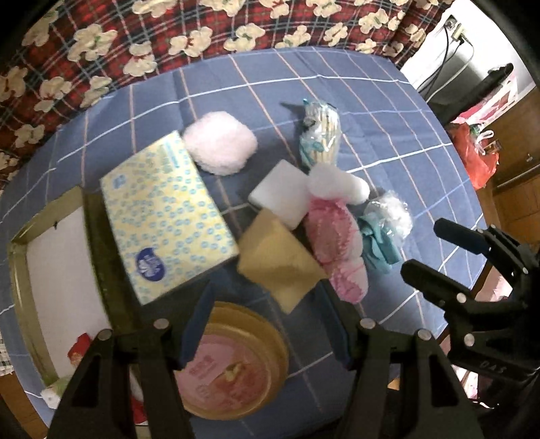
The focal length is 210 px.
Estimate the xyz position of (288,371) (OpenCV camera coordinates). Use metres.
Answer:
(0.026, 0.149, 0.180)

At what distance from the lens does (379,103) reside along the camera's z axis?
28.4 centimetres

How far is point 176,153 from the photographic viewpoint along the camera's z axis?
158mm

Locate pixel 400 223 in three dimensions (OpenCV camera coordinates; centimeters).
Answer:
(15.6, -0.8, 19.8)

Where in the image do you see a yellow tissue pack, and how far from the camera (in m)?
(165, 213), 0.147 m

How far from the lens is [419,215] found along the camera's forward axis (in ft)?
0.790

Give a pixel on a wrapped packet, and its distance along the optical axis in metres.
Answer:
(321, 135), 0.210 metres

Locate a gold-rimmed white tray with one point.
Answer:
(20,270)

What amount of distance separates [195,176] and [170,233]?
50 millimetres

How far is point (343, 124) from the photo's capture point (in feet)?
0.838

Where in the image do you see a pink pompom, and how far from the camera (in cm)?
(219, 147), 18.5 cm

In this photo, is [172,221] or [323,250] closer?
[172,221]

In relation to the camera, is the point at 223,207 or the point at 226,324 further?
the point at 223,207

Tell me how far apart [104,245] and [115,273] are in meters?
0.031

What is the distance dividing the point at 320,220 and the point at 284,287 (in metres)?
0.065

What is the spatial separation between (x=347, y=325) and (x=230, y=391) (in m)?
0.120

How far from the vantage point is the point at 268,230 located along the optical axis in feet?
0.447

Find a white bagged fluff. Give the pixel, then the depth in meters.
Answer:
(383, 230), 0.198 meters

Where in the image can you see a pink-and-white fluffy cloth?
(338, 243)

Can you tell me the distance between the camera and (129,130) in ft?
0.710

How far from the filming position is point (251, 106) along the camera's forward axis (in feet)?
0.799

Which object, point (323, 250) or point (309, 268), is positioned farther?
point (323, 250)

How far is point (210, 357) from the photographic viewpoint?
13.2 cm
